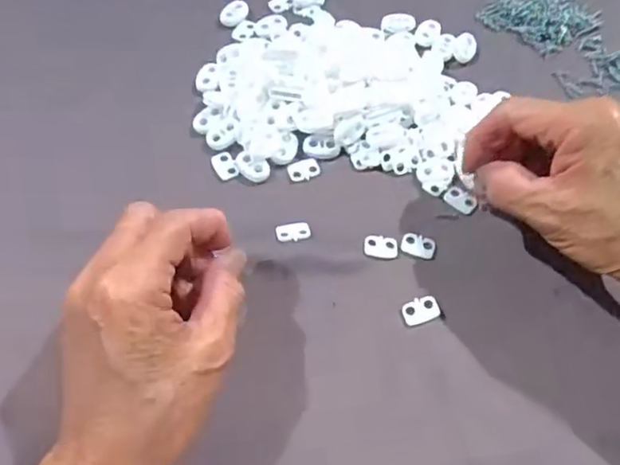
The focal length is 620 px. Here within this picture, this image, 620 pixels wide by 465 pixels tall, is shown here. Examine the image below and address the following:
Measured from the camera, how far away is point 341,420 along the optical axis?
306 mm

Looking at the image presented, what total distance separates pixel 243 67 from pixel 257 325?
0.169 m

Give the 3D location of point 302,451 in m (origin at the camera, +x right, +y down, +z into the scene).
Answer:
(-0.004, 0.106, 0.300)

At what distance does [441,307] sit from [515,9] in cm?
22.8

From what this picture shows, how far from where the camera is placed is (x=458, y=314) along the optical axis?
330mm

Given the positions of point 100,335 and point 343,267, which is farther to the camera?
point 343,267

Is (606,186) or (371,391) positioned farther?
(371,391)

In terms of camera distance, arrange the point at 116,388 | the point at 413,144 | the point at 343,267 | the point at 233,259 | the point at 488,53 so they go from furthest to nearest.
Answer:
the point at 488,53
the point at 413,144
the point at 343,267
the point at 233,259
the point at 116,388

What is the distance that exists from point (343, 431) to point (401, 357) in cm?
4.7

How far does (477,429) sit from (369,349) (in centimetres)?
6.5

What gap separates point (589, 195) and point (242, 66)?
0.221 metres

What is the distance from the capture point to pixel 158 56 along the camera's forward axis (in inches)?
28.68

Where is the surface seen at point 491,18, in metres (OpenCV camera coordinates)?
(0.126, -0.149, 0.432)

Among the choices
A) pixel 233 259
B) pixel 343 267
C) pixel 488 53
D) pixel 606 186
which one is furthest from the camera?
pixel 488 53

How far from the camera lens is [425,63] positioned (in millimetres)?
405

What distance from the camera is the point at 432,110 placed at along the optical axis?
379 mm

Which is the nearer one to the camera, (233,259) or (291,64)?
(233,259)

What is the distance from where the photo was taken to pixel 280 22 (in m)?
0.420

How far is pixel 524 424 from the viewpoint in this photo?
302 mm

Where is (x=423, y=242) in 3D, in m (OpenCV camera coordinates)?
(0.064, 0.006, 0.350)

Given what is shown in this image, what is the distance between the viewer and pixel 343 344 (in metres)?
0.322

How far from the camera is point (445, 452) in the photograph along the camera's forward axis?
11.80 inches

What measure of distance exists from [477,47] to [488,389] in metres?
0.233
